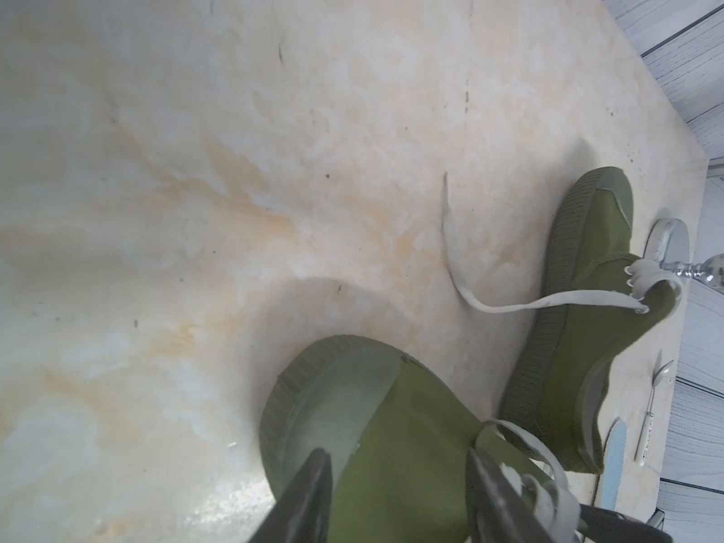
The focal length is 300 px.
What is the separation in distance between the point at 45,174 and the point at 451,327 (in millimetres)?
210

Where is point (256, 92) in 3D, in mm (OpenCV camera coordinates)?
(-46, -73, 143)

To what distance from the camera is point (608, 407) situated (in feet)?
1.249

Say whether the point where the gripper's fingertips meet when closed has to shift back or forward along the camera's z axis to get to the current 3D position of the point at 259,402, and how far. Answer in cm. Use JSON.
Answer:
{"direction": "forward", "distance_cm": 5.8}

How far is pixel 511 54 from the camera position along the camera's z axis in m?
0.228

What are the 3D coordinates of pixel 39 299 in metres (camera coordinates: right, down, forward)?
(-0.108, 0.009, 0.113)

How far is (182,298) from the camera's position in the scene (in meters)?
0.133

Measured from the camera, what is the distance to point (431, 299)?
8.01 inches

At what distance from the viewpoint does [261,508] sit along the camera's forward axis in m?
0.154

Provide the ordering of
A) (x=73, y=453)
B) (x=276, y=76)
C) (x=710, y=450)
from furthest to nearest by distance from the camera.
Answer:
1. (x=710, y=450)
2. (x=276, y=76)
3. (x=73, y=453)

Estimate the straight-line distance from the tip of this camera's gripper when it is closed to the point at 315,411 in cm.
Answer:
4.7

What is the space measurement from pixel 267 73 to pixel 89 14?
0.188 ft

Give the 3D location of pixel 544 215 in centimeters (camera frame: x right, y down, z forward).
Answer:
(16.9, -4.8, 26.7)

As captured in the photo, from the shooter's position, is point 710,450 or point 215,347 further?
point 710,450

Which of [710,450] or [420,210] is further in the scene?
[710,450]

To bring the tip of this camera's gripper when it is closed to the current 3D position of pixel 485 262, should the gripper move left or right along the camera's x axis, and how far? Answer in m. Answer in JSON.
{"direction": "right", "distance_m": 0.087}

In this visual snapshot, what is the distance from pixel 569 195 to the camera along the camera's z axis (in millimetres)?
272

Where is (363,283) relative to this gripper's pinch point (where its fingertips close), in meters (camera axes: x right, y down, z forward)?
(-0.007, -0.048, 0.084)

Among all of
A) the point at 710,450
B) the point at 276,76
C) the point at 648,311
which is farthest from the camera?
the point at 710,450

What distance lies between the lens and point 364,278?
0.176m

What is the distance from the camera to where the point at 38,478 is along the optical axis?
0.115 m

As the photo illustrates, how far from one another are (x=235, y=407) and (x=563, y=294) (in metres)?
0.212

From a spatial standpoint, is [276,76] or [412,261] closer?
[276,76]

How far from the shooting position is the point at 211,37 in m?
0.134

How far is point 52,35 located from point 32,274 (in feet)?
0.240

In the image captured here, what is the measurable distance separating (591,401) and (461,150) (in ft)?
0.695

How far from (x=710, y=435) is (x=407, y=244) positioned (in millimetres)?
864
